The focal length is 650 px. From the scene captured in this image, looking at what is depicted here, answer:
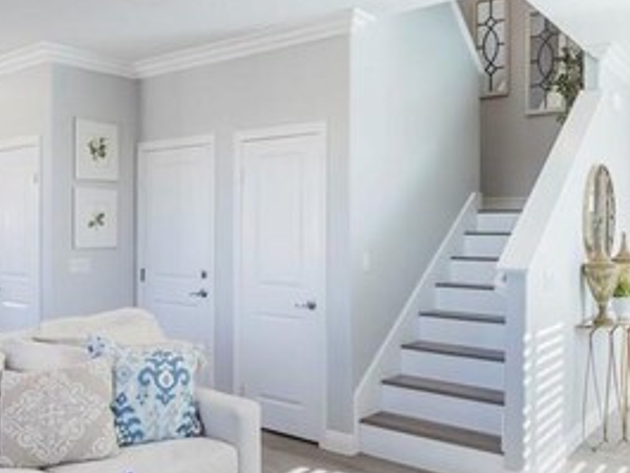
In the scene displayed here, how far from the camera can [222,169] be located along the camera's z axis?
4662 mm

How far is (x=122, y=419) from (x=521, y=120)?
14.0 ft

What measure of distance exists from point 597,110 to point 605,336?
1527mm

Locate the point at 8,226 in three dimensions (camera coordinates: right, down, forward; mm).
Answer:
(-2333, -80, 5206)

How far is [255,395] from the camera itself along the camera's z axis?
176 inches

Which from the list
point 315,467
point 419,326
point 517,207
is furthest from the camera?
point 517,207

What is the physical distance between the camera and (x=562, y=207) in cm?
363

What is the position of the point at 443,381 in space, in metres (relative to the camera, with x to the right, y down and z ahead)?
(0.83, 0.92, 4.08)

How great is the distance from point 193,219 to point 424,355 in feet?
6.40

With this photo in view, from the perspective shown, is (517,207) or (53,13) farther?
(517,207)

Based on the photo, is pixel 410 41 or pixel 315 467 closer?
pixel 315 467

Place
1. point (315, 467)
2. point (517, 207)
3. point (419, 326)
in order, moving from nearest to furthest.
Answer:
1. point (315, 467)
2. point (419, 326)
3. point (517, 207)

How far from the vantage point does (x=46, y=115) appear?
4866mm

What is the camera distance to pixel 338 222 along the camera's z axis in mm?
4002

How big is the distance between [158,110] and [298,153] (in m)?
1.51

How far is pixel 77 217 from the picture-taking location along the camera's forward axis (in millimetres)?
4969

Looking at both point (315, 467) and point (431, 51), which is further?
point (431, 51)

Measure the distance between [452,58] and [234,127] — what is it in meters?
1.90

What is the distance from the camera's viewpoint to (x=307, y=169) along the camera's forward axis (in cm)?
416

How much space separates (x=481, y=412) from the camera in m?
3.67

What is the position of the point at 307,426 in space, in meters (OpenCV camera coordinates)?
(-0.02, 1.21, 4.17)

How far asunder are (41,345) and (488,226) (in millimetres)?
3511

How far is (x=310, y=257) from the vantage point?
4147 millimetres
